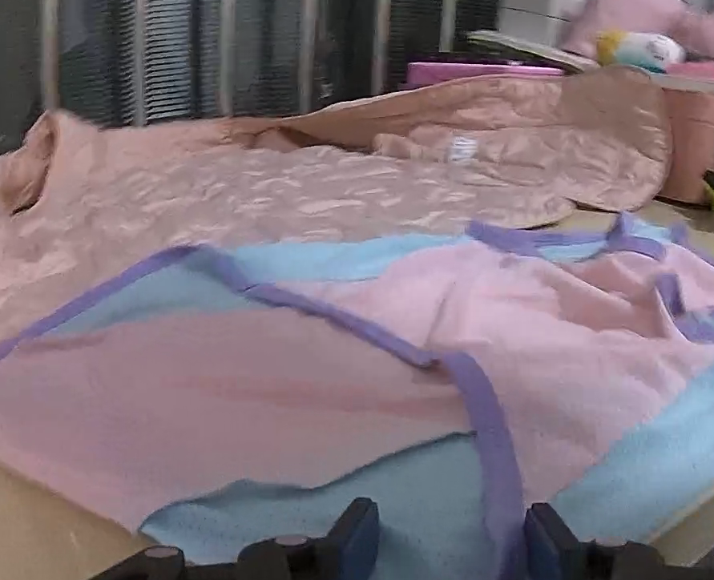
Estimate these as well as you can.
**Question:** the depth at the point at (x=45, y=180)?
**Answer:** 25.9 inches

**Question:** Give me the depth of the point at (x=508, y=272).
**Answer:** 13.3 inches

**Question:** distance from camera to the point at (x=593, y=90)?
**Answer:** 26.4 inches

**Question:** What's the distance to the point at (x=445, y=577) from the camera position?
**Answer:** 5.6 inches

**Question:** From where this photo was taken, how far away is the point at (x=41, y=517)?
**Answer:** 7.0 inches

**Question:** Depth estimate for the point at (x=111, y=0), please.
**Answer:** 29.7 inches

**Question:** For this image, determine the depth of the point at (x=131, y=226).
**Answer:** 18.8 inches

